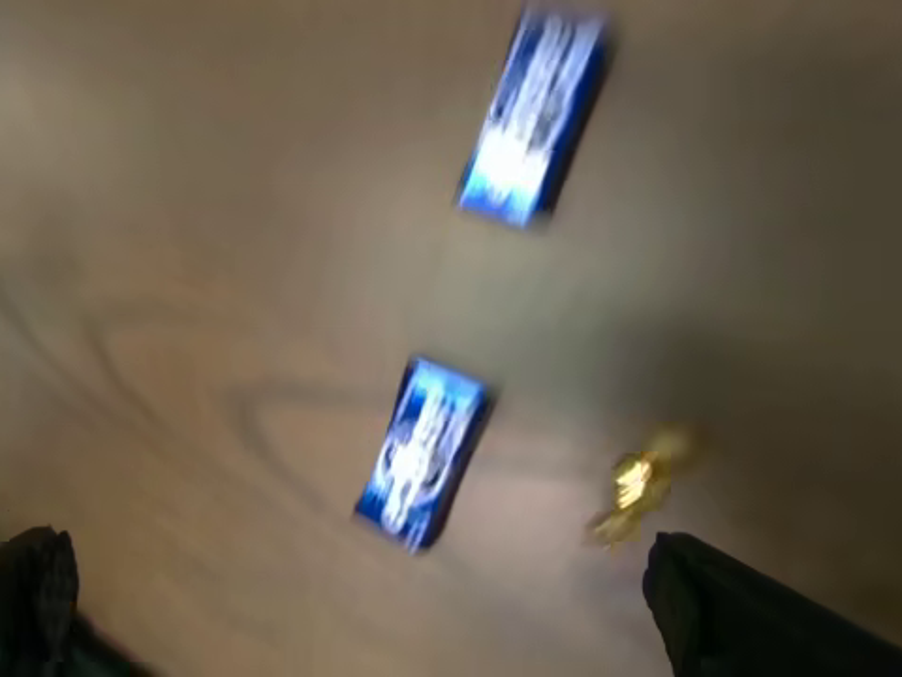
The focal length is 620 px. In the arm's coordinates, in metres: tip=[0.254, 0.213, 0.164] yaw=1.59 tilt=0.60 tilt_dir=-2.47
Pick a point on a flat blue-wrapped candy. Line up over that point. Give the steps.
Flat blue-wrapped candy: at (423, 452)
Going straight down, the gripper lands at: (532, 405)
Offset right in the picture ~ -0.041 m
Offset up in the picture ~ -0.020 m
Picture right, in the arm's axes = (cos(yaw), sin(yaw)) = (cos(1.59), sin(1.59)) = (-0.019, 1.000)
Picture up, in the arm's axes = (-sin(yaw), cos(yaw)) = (-1.000, -0.019)
Move = offset right * picture right + offset up * picture up = -0.041 * (-0.019, 1.000) + (-0.020) * (-1.000, -0.019) = (0.021, -0.041) m
Goal = tip + move = (0.254, 0.213) + (0.021, -0.041) = (0.275, 0.172) m
Distance to move = sqrt(0.021**2 + (-0.041)**2) = 0.046 m
Lined up before the move (within 0.02 m)? 0.046 >= 0.02, so no
